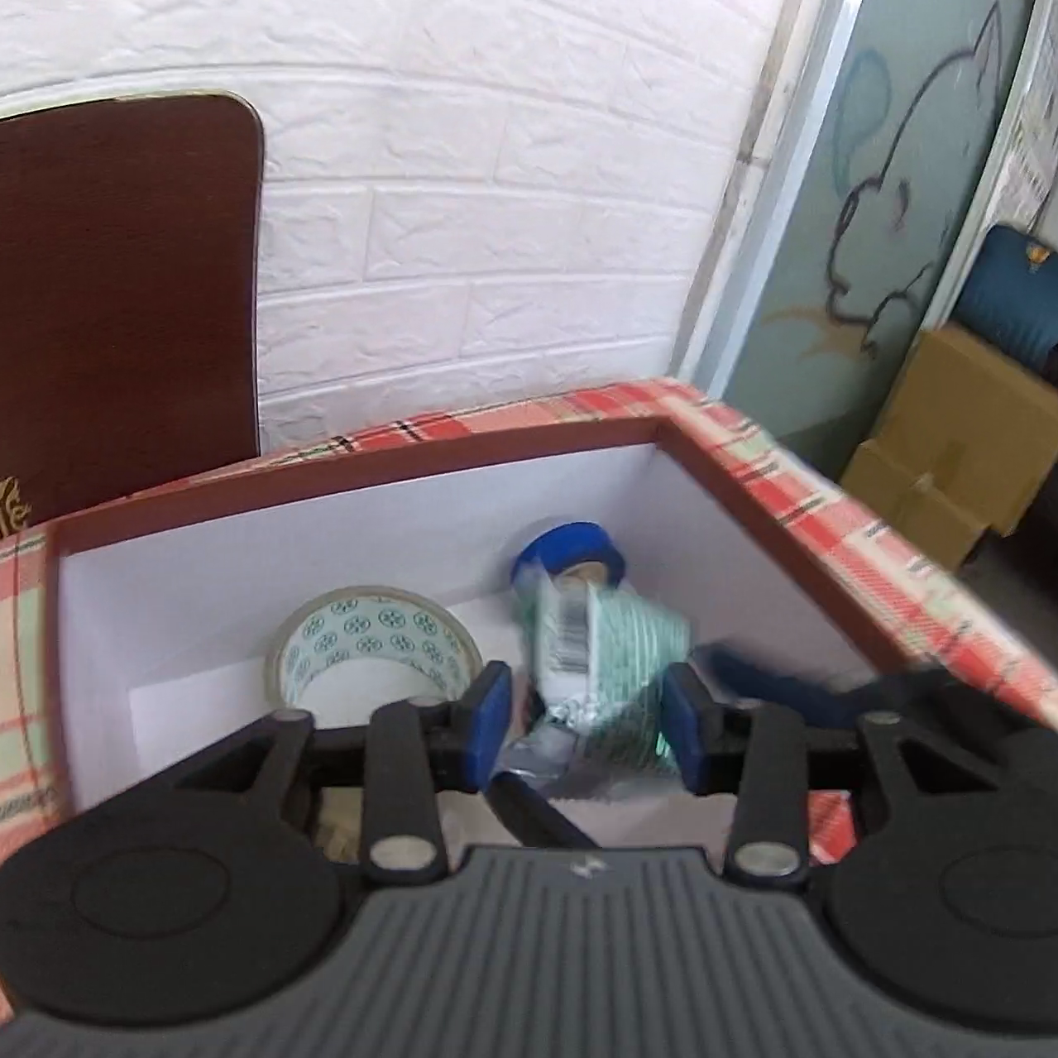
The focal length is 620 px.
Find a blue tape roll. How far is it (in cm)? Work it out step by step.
Location: (567, 547)
Edge pixels: (521, 552), (620, 554)
Apparent size = √((620 - 521)² + (554 - 552)²) = 99 px
Real size ≈ 5.0 cm
Distance from the camera = focal length × real size / apparent size = 620 × 5.0 / 99 = 31.3 cm
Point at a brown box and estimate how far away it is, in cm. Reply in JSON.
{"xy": [944, 532], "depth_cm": 109.4}
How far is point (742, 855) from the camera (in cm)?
6.0
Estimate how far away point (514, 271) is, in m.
0.471
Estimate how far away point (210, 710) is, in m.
0.229
